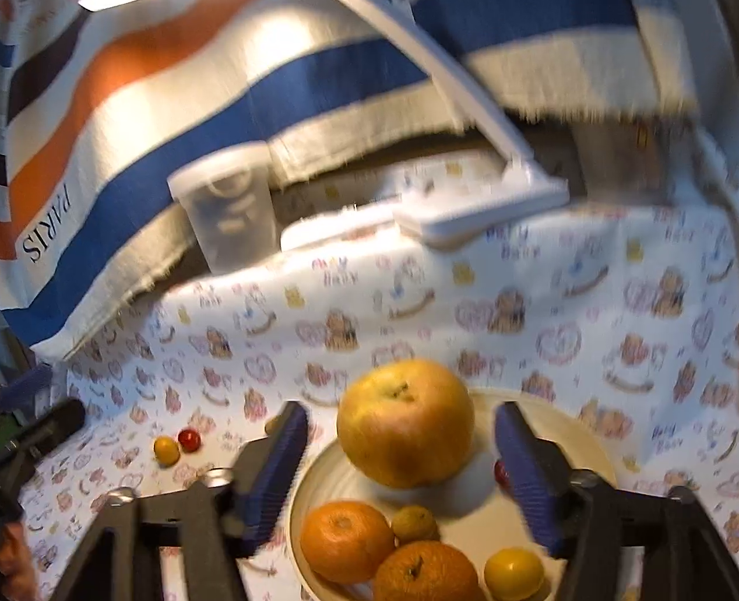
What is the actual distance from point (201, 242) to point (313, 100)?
6.62 inches

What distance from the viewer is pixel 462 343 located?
268mm

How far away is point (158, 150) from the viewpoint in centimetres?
29.5

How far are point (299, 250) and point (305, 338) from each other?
3.03 inches

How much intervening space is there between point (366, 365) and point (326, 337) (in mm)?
41

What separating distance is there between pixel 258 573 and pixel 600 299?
30.6 centimetres

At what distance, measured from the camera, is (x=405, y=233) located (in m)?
0.270

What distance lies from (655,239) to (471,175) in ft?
0.605

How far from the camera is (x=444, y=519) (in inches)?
7.23

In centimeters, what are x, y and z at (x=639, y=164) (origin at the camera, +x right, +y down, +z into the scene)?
(19.7, -10.5, 19.5)

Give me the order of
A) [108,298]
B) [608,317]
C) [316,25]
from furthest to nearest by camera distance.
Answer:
[108,298] → [316,25] → [608,317]

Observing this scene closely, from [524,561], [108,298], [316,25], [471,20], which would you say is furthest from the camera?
[108,298]

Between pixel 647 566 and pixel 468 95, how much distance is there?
280 millimetres

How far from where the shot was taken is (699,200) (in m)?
0.199

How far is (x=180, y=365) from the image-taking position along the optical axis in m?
0.364

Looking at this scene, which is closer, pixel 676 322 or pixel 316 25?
pixel 676 322

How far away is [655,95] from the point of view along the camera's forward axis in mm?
131

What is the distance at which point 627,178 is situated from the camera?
0.209m

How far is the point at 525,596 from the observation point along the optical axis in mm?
111

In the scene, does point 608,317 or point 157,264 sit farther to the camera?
point 157,264

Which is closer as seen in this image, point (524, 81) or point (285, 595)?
point (285, 595)

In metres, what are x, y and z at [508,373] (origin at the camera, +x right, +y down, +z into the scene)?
(0.110, 0.058, 0.264)

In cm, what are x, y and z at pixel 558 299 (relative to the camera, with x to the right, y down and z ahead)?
(13.7, -0.1, 23.6)
